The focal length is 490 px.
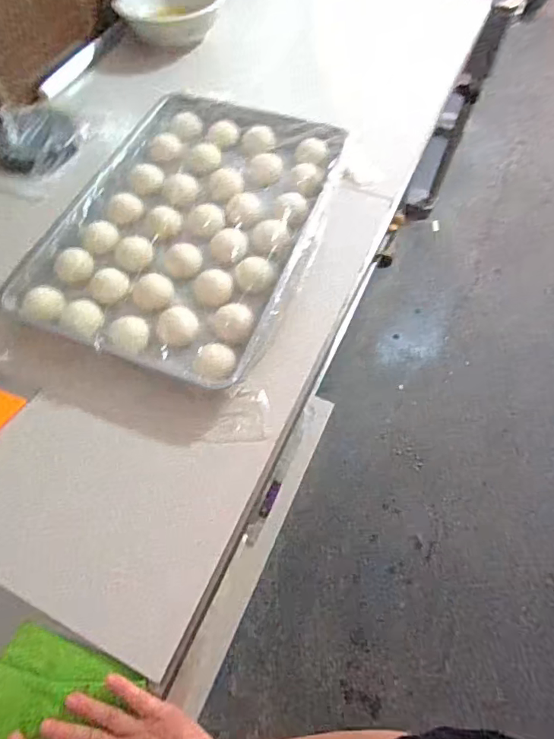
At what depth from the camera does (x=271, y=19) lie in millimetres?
1350

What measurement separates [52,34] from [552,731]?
6.768 ft

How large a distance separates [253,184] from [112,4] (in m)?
0.679

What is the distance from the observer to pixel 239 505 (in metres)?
0.628

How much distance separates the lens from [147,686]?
1.681ft

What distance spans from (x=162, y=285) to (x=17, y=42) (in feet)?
2.433

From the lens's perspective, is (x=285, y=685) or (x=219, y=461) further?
(x=285, y=685)

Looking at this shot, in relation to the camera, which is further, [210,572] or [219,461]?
[219,461]

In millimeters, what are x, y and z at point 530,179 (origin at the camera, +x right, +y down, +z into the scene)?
(1088, -827, 2213)

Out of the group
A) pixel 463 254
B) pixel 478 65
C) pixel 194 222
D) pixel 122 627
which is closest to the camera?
pixel 122 627

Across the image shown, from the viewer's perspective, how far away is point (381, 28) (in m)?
1.378

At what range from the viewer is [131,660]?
522 mm

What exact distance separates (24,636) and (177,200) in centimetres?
70.5

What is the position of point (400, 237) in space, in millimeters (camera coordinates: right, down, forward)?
(524, -570, 2149)

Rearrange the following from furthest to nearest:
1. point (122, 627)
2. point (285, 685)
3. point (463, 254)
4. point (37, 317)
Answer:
point (463, 254) > point (285, 685) > point (37, 317) > point (122, 627)

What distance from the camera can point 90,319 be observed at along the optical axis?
703mm

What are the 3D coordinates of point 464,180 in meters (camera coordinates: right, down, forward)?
(0.820, -0.838, 2.228)

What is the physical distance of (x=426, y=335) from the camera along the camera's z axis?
1880 millimetres

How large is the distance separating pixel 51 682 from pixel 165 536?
18.7 centimetres

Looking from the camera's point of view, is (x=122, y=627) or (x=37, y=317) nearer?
(x=122, y=627)

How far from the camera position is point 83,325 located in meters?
0.691

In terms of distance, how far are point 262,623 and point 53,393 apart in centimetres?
96.3

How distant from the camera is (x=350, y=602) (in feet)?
4.586
